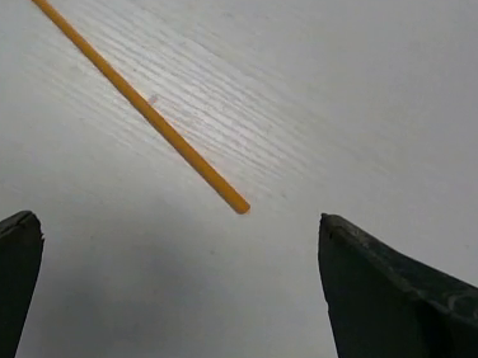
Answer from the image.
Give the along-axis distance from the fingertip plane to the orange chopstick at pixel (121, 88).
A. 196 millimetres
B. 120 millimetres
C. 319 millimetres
B. 120 millimetres
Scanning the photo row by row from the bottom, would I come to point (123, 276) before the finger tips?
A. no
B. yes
B. yes
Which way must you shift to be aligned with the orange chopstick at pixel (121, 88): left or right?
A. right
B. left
B. left
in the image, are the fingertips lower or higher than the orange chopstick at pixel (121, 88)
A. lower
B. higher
A. lower
